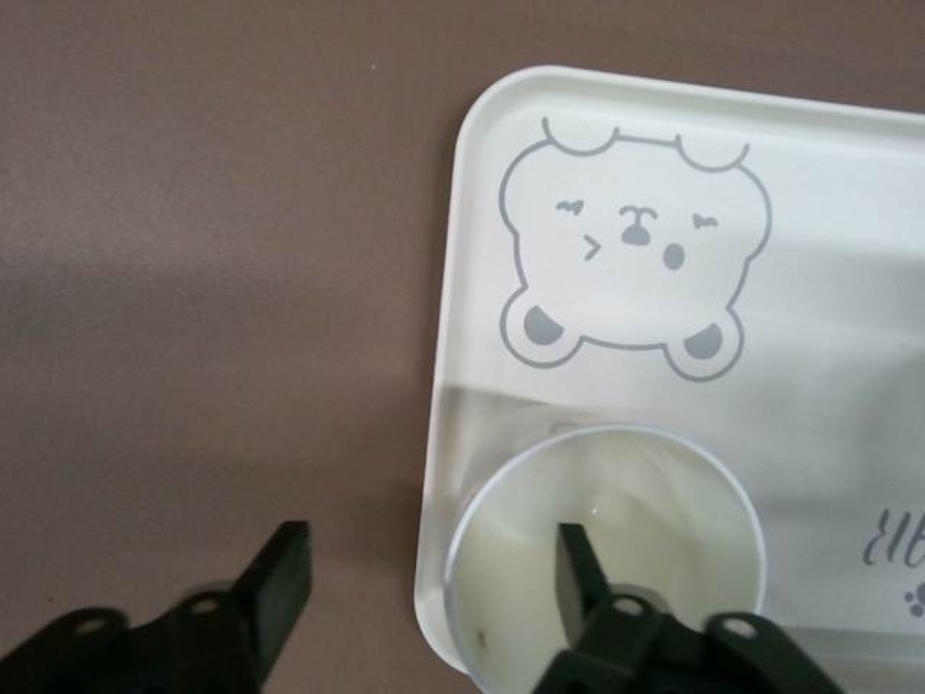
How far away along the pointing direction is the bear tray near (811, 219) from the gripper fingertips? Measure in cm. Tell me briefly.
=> 5.5cm from the fingertips.
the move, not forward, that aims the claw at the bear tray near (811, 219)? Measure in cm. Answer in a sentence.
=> Move the gripper 14.0cm right and 10.8cm up.
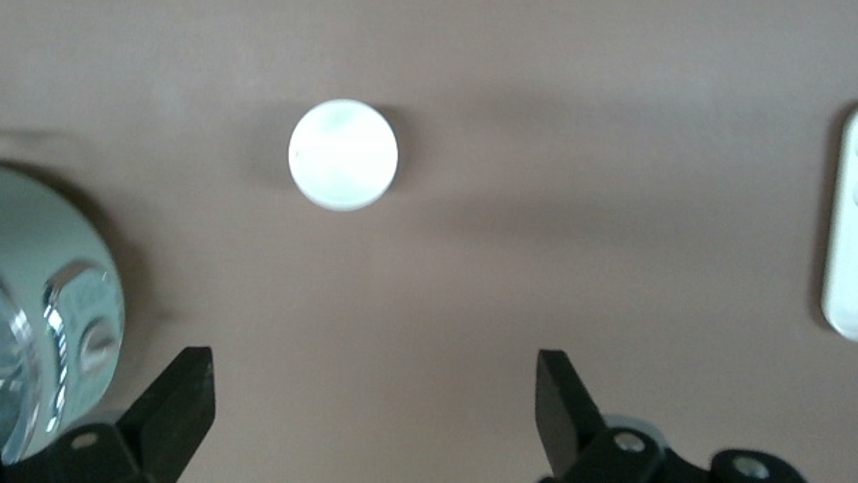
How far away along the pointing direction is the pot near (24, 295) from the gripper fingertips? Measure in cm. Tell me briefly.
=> 19.1cm from the fingertips.
